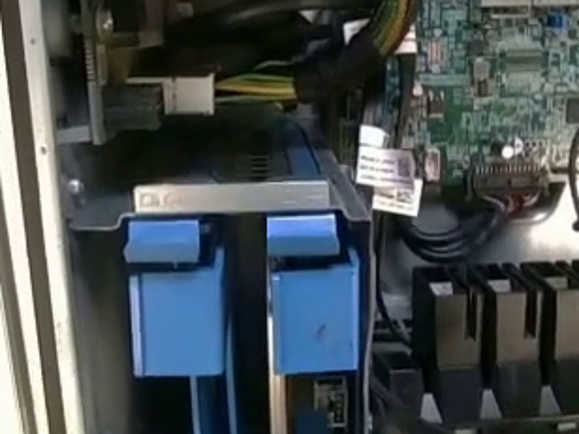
[request] What's the camera's distance to the disk @ [311, 312] in cm? No need to be exact. Number only.
[reply] 18
[request] Distance from pixel [59, 260] to the disk @ [311, 312] in cm? No need to be exact. Number only.
[reply] 6
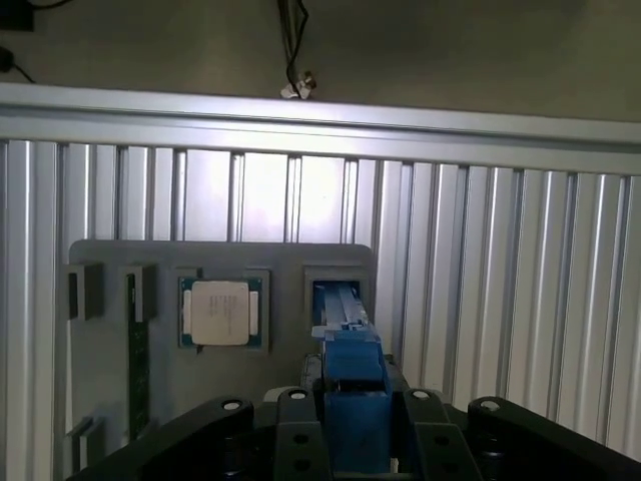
[request] What's the camera's distance to the memory stick @ [138, 352] in cm? No need to be exact. Number only.
[reply] 26
[request] Distance from the memory stick @ [138, 352] to the square processor chip @ [220, 313] in cm? No need to be exact. Number only.
[reply] 6
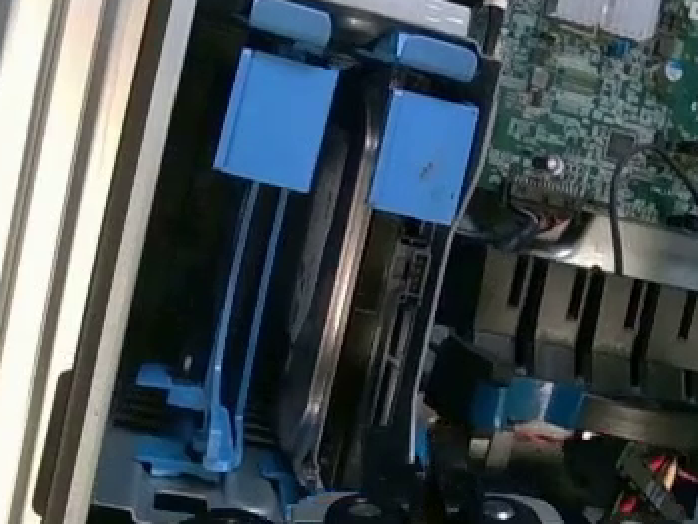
[request] What's the camera's distance to pixel [660, 213] in cm? No need to be exact. Number only.
[reply] 34
[request] Distance from pixel [187, 402] to pixel [117, 175] in cm? No need to be exact. Number only.
[reply] 7
